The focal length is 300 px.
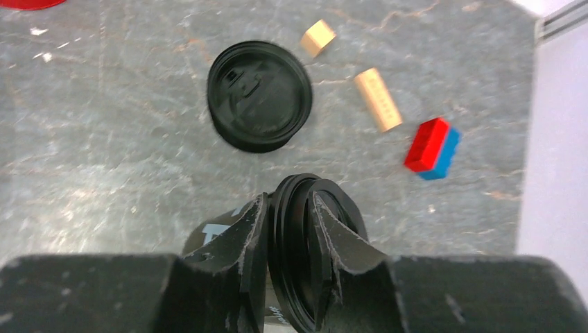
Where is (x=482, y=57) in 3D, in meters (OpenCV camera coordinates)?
(0.281, -0.162, 0.439)

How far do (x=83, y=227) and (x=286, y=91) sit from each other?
216 mm

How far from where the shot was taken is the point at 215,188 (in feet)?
0.97

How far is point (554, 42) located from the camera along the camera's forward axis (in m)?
0.50

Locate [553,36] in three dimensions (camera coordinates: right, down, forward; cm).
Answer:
(43.8, -22.0, 49.9)

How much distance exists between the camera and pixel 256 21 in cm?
33.7

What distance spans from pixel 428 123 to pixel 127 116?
0.34m

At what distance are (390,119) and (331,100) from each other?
0.239 ft

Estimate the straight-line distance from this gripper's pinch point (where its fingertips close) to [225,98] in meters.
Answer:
0.14

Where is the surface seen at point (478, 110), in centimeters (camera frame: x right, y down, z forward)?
(26.2, -8.0, 42.1)

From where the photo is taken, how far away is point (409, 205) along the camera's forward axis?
36.2 cm

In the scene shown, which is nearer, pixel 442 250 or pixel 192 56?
pixel 192 56

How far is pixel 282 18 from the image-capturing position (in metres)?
0.35

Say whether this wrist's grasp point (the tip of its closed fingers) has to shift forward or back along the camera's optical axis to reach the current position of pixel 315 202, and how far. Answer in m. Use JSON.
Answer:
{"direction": "back", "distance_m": 0.022}

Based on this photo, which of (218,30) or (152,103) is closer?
(152,103)

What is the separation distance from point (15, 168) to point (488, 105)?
55.3 cm

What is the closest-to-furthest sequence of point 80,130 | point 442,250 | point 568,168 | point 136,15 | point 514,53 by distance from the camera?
point 80,130, point 136,15, point 442,250, point 568,168, point 514,53

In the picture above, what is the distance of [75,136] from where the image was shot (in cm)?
26.7

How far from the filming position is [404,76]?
0.39 m

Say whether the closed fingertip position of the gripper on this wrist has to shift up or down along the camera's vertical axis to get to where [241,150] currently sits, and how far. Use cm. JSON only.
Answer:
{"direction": "up", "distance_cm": 3.4}

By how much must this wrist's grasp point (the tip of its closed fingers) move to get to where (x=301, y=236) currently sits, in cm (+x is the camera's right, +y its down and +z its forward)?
(0.6, 1.6, -0.8)

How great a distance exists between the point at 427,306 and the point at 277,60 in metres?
0.27

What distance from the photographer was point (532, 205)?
42.7cm

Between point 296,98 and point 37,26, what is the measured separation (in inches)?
9.64

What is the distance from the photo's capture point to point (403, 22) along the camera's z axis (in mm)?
403

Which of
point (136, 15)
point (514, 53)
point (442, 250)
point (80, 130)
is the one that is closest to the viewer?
point (80, 130)

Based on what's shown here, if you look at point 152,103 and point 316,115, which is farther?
point 316,115
